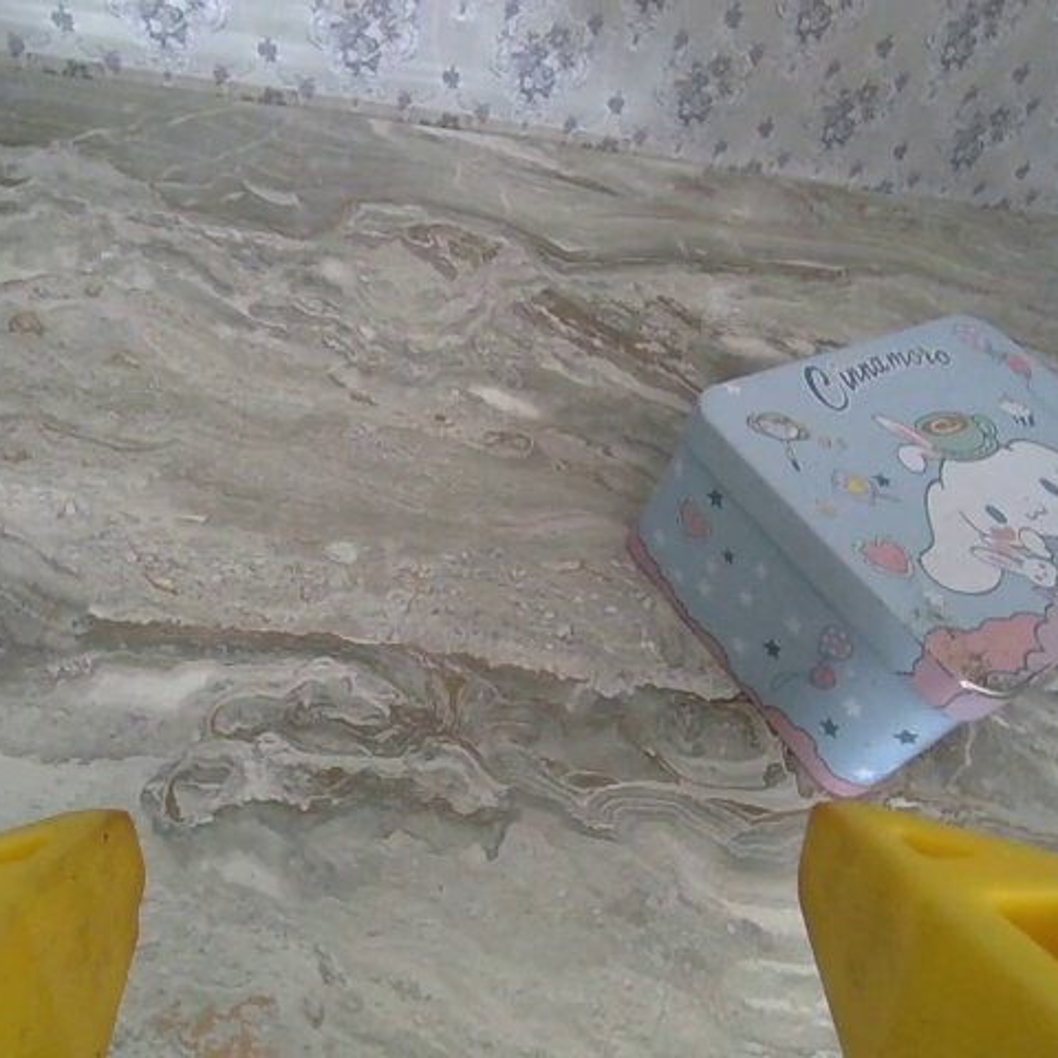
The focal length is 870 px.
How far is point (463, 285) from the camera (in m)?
0.415
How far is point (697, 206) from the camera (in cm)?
51.8
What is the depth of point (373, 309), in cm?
38.9
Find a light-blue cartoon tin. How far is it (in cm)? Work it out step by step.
Position in the image: (898, 523)
Edge pixels: (792, 364), (1023, 687)
Size in pixels = √((1023 - 792)² + (687 - 364)²) = 397 px
Physical size ≈ 12.6 cm
Depth = focal length · physical size / size in pixels = 870 · 12.6 / 397 = 27.6 cm
